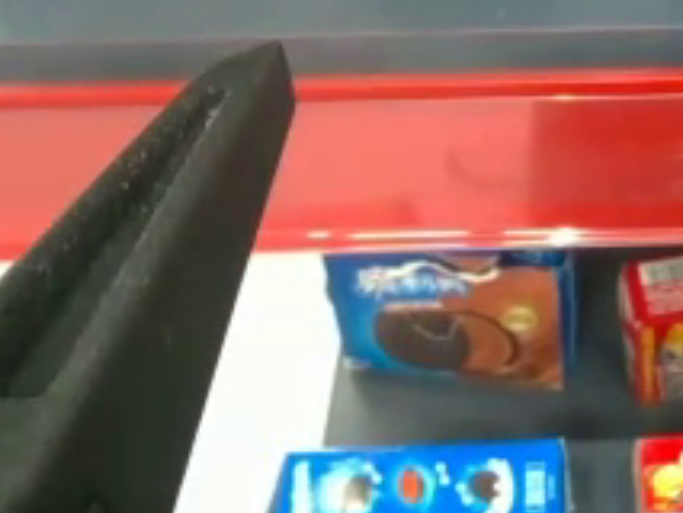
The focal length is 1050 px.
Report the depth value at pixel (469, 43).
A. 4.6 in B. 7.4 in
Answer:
B
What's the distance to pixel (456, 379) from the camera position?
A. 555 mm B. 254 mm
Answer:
A
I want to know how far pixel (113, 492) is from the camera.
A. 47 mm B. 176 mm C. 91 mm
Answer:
C
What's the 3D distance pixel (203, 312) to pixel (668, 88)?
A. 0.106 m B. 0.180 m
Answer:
A
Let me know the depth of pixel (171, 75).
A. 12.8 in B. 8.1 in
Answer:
B
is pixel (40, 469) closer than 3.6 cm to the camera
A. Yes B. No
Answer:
B
